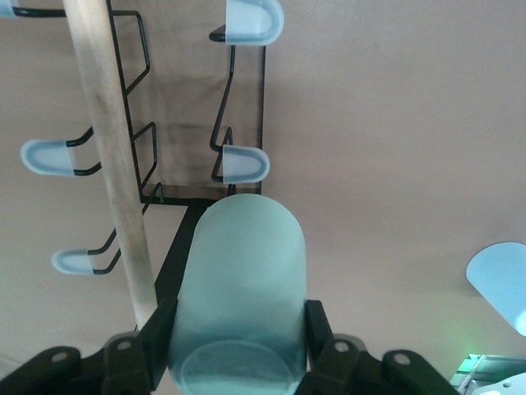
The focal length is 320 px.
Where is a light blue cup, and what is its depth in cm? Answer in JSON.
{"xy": [238, 345], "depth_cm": 11.5}
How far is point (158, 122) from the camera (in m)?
0.301
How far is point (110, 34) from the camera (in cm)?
12.1
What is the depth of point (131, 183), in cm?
14.9
